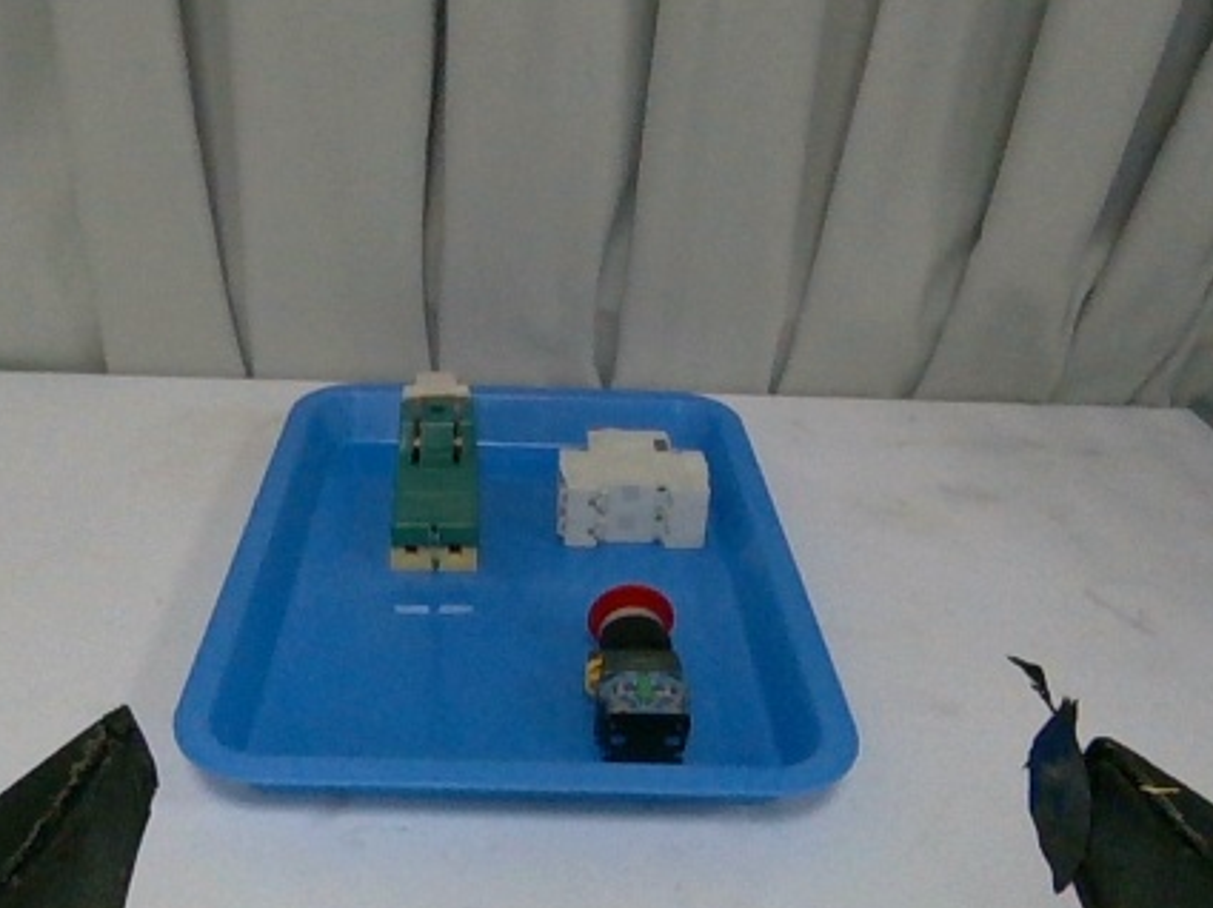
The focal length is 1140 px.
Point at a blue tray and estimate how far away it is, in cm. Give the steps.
Location: (349, 672)
Edge pixels: (223, 587), (805, 599)
Apparent span = sqrt((805 - 223)**2 + (599 - 587)**2) = 582 px
Actual span ~ 26.1 cm
Depth = focal length * actual span / apparent span = 1140 * 26.1 / 582 = 51.1 cm
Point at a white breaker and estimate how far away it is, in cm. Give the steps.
Location: (626, 486)
Edge pixels: (557, 485), (709, 490)
Apparent span = sqrt((709 - 557)**2 + (490 - 485)**2) = 152 px
Actual span ~ 7.8 cm
Depth = focal length * actual span / apparent span = 1140 * 7.8 / 152 = 58.5 cm
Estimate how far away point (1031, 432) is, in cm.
73.1
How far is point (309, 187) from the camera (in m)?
0.673
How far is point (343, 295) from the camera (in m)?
0.714
